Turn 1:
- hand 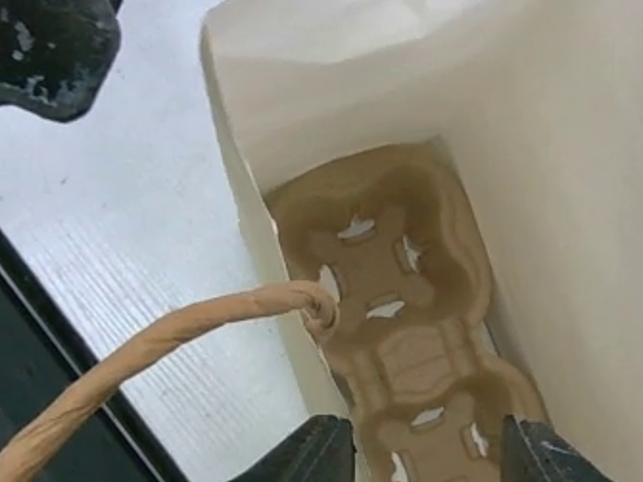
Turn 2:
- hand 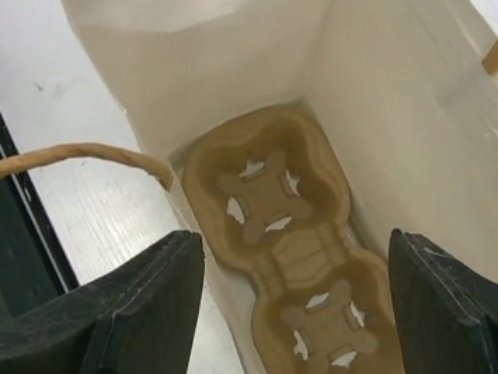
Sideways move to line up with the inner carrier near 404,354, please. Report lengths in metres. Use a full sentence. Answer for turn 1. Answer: The left/right displacement of the inner carrier near 404,354 relative to the tool tip is 0.009 m to the left.
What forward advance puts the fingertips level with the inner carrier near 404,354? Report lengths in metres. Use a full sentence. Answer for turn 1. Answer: The approach-axis offset between the TCP and the inner carrier near 404,354 is 0.145 m.
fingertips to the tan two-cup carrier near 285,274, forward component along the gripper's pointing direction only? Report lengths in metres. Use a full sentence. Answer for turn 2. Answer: In the gripper's forward direction, the gap from the tips to the tan two-cup carrier near 285,274 measures 0.093 m.
